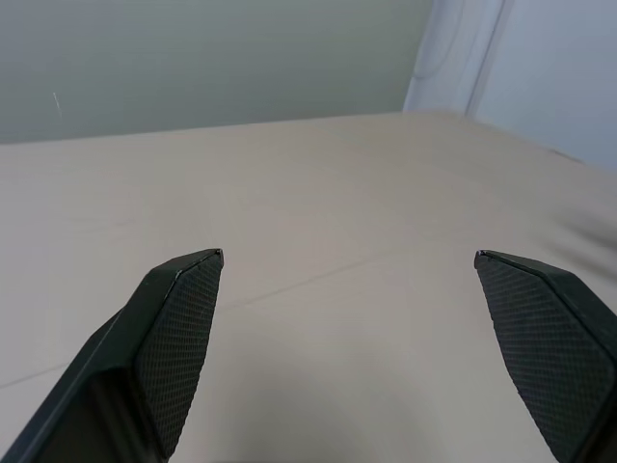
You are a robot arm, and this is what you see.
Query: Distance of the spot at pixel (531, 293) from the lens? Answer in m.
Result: 0.078 m or so.
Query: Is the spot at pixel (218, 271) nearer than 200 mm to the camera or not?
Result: yes
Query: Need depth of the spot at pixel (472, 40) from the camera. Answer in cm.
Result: The camera is 96.4 cm from the spot at pixel (472, 40).
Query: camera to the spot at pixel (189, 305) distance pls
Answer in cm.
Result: The spot at pixel (189, 305) sits about 7.7 cm away.
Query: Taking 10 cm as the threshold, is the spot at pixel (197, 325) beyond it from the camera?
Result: no
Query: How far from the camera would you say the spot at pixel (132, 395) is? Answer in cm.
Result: It's roughly 6.1 cm from the lens.
